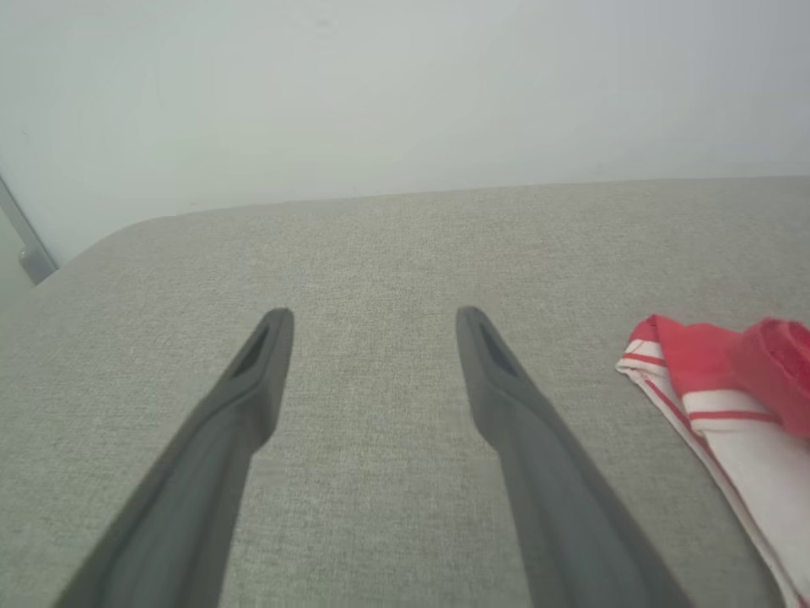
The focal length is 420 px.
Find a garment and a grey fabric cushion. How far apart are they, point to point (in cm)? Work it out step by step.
Garment: at (731, 382), depth ≈ 17.8 cm
Grey fabric cushion: at (0, 465), depth ≈ 21.3 cm
Offset in the image plane ≈ 36.7 cm
Depth offset = 21.3 - 17.8 = 3.5 cm
Total distance = sqrt(offset in the image plane^2 + depth offset^2) = sqrt(36.7^2 + 3.5^2) = 36.9 cm
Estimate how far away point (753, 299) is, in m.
0.245
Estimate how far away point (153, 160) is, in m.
0.659
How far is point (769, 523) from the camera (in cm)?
14.9
